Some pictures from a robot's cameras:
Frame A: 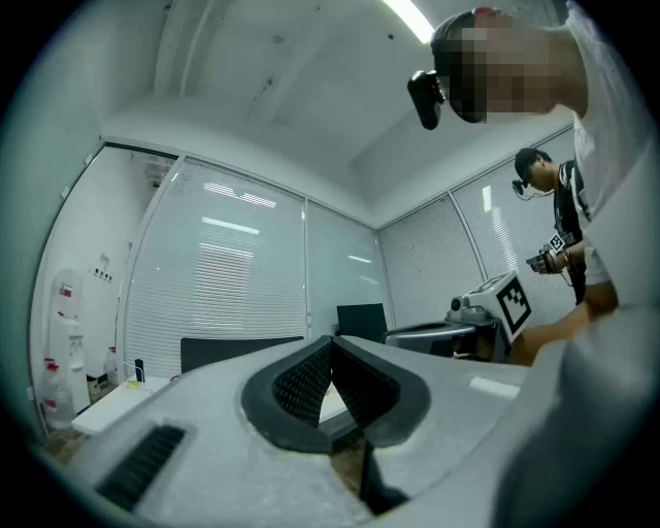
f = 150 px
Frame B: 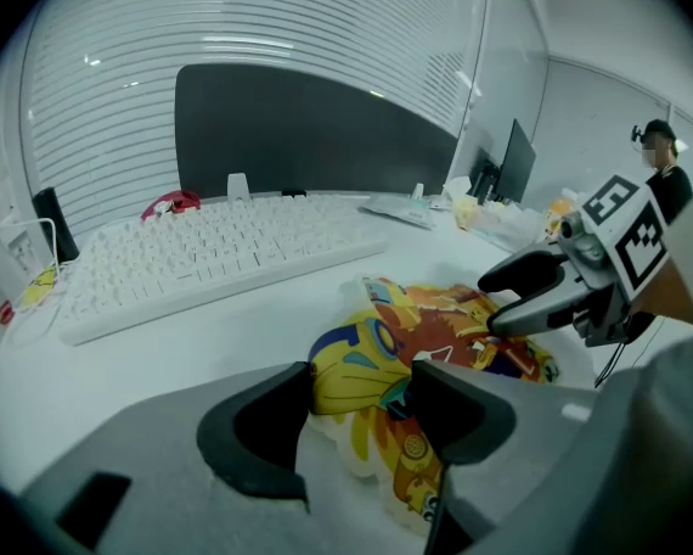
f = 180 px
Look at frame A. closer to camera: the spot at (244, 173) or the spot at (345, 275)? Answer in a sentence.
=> The spot at (244, 173) is closest.
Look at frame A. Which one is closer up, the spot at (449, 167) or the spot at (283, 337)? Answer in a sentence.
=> It's the spot at (283, 337).
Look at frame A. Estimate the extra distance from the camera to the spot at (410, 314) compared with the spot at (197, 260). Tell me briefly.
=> 0.96 m behind.
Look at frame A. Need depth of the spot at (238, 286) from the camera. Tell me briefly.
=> 0.97 m.
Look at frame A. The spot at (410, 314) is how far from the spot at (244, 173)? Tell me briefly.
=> Somewhere around 2.41 m.
